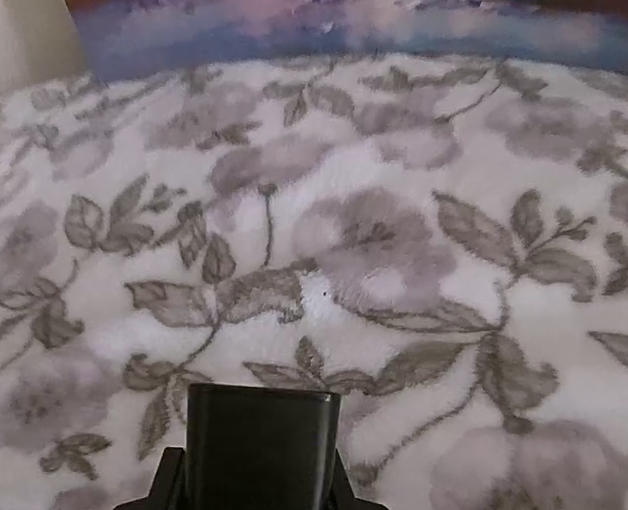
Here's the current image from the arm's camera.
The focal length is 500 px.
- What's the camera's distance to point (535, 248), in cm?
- 20.8 cm
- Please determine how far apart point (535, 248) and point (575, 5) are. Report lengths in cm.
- 18.1 cm
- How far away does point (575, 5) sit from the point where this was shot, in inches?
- 10.2 in
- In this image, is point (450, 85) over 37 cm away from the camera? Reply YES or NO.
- NO
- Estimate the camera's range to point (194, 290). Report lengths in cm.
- 22.2 cm
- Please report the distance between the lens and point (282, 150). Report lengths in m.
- 0.270 m
